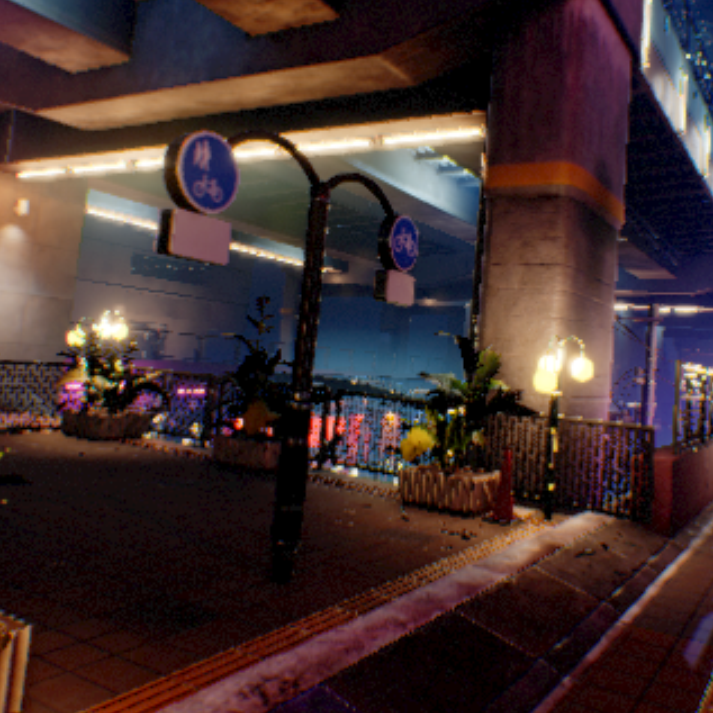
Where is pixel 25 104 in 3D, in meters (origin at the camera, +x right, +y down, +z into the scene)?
(-7.78, -6.05, 17.16)

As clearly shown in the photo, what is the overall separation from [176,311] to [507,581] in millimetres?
56132

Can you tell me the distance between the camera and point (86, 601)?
520cm

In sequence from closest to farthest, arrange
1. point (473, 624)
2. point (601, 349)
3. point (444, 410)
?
point (473, 624), point (444, 410), point (601, 349)

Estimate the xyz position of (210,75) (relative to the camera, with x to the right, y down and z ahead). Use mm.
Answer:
(-2806, -5513, 13748)

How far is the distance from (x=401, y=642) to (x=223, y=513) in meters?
3.75

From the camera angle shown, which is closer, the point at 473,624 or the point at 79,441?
the point at 473,624

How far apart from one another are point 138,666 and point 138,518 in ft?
11.4

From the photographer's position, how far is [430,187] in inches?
1030

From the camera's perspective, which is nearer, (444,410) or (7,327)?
(444,410)

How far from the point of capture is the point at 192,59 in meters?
14.1

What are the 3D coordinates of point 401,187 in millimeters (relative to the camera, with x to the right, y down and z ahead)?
(1630, -5929, 24459)

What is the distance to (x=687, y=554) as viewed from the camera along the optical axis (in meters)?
8.48

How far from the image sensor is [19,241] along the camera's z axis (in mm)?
21691

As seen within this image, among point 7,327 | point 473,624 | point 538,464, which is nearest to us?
point 473,624

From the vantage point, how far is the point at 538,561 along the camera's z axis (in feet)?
22.4

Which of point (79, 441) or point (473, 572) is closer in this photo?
point (473, 572)

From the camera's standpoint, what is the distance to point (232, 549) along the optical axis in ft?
22.0

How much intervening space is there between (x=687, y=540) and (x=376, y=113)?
8941 mm

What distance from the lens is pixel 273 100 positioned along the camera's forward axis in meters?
14.3

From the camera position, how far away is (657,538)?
880 centimetres

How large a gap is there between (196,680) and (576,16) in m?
10.2

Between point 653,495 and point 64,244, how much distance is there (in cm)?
1954
